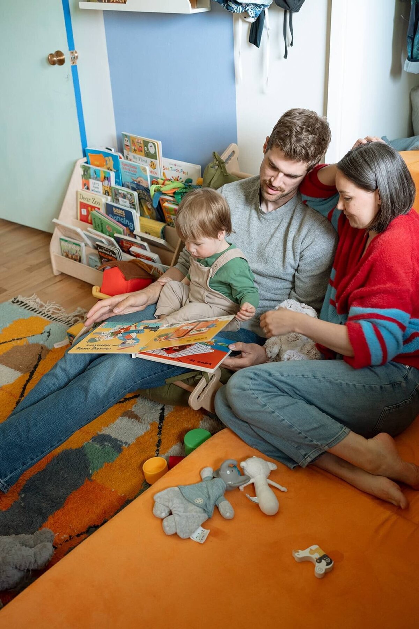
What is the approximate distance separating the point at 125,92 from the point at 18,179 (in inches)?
41.8

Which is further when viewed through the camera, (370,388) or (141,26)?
(141,26)

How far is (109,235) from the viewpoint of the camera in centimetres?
263

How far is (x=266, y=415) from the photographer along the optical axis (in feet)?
4.43

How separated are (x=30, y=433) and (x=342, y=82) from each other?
1.49 metres

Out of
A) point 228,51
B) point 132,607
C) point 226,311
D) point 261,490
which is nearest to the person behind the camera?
point 132,607

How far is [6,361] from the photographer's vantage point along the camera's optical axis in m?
2.14

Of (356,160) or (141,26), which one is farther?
(141,26)

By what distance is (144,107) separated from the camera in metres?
2.50

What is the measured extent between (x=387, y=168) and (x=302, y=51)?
0.88 metres

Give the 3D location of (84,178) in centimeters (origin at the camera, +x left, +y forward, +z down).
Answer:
(66, 282, -72)

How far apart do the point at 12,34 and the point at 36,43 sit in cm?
18

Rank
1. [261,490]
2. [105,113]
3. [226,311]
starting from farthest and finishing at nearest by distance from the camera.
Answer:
[105,113]
[226,311]
[261,490]

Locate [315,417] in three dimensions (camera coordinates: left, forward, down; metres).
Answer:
(-0.26, 1.31, 0.25)

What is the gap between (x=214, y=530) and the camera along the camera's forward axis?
3.96 ft

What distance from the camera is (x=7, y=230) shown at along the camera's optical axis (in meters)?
3.40

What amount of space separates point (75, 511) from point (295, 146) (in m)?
1.18

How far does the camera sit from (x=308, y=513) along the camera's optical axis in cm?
122

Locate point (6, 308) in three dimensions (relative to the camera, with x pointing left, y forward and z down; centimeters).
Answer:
(96, 252, -3)

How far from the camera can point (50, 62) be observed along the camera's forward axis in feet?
8.93

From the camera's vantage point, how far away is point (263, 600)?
1042mm

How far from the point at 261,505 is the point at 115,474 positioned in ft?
1.78
